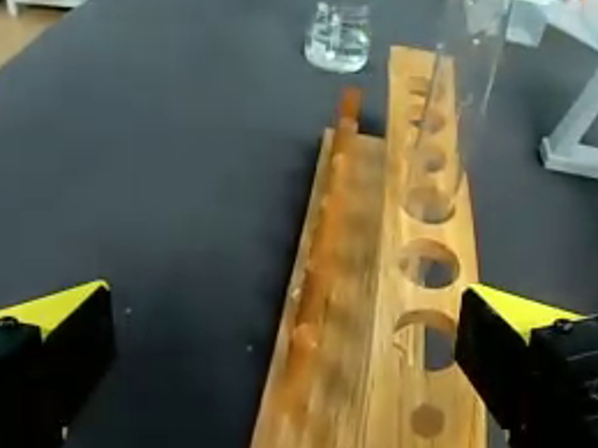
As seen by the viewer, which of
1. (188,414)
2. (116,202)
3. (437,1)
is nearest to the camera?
(188,414)

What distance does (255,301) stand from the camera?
248 millimetres

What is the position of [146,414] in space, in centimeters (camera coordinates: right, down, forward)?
(-6.5, 8.7, 19.8)

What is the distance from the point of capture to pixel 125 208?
0.28 m

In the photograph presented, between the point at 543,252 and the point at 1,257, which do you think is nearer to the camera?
the point at 1,257

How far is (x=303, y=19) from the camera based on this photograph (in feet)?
1.60

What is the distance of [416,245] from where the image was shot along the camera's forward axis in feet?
0.56

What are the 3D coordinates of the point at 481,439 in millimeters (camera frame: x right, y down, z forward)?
(49, 62, 119)

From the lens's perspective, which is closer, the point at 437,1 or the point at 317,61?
the point at 317,61

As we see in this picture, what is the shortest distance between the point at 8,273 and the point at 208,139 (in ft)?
0.54

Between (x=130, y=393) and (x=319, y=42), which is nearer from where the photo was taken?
(x=130, y=393)

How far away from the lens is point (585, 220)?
30.7 cm

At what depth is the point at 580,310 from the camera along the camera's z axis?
252 mm

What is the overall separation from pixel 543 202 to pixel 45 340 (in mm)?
326

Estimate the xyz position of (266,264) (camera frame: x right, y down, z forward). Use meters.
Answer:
(-0.017, 0.022, 0.265)

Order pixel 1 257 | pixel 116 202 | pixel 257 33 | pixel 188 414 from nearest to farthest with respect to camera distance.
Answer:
pixel 188 414 → pixel 1 257 → pixel 116 202 → pixel 257 33

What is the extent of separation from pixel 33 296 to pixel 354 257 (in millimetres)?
170

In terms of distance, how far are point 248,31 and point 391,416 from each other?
422 mm

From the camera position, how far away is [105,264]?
25.1cm

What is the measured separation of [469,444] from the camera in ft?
0.39

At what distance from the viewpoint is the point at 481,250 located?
0.929 feet

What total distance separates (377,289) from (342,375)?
0.233ft

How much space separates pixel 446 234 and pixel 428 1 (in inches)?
20.17
